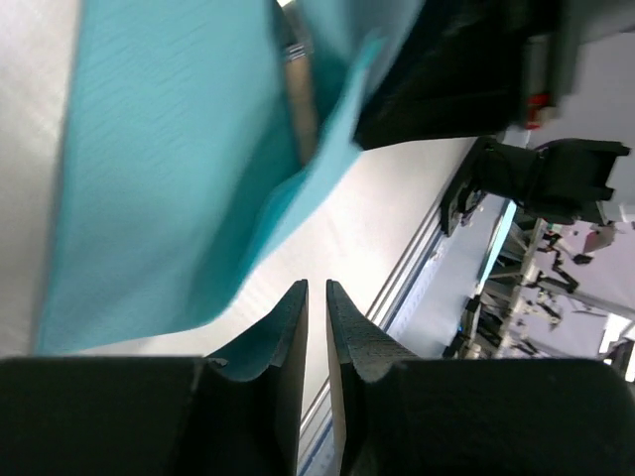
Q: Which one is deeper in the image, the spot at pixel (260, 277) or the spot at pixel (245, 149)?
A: The spot at pixel (260, 277)
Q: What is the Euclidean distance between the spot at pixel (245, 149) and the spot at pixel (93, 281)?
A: 0.074m
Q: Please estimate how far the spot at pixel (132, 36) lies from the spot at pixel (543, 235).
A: 3.577m
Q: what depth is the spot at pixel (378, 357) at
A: 0.076m
